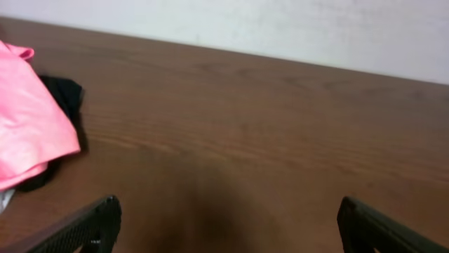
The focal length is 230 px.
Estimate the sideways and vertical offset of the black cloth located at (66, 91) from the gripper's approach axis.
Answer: 24.3 cm left / 3.0 cm down
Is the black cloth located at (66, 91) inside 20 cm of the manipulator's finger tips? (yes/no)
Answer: no
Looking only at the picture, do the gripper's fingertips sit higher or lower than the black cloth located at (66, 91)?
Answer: lower
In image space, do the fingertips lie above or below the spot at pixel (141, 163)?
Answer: below
